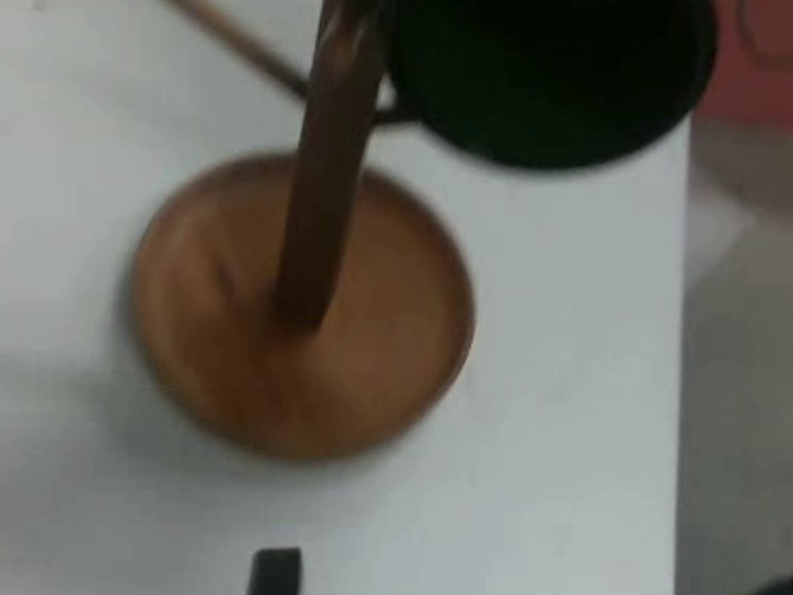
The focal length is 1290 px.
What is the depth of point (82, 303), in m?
0.566
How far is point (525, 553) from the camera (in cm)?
53.6
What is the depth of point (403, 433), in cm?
54.4
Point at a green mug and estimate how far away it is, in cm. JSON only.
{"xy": [553, 24], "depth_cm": 42.1}
